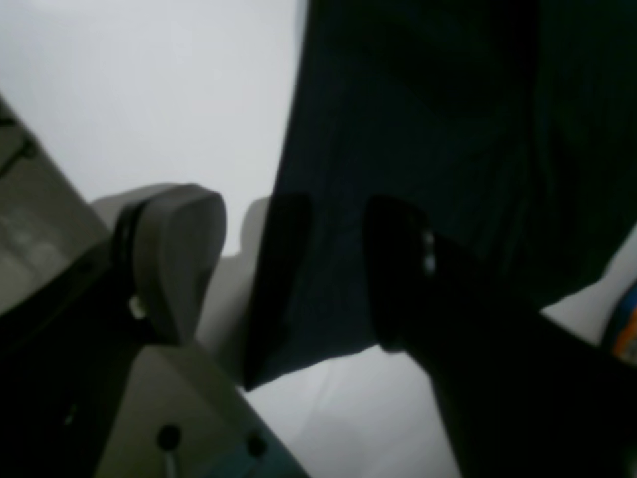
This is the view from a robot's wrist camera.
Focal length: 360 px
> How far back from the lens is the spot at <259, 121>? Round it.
about 5 in
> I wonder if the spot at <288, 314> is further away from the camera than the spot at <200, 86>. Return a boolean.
true
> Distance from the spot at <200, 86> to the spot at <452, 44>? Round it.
about 5 in
